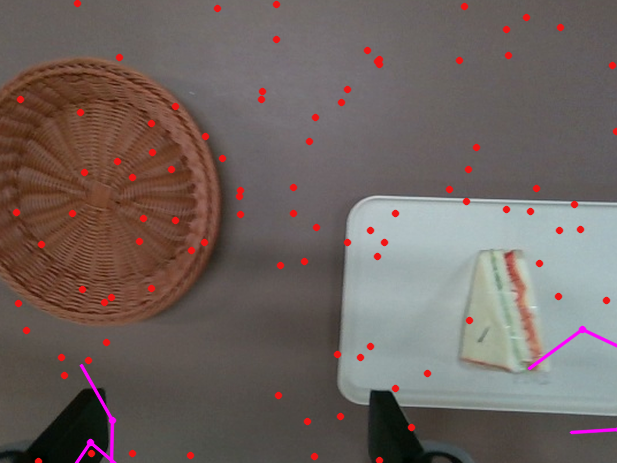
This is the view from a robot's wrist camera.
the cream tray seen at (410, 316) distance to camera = 55.1 centimetres
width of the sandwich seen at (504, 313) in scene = 8.0 centimetres
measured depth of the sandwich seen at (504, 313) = 48.2 centimetres
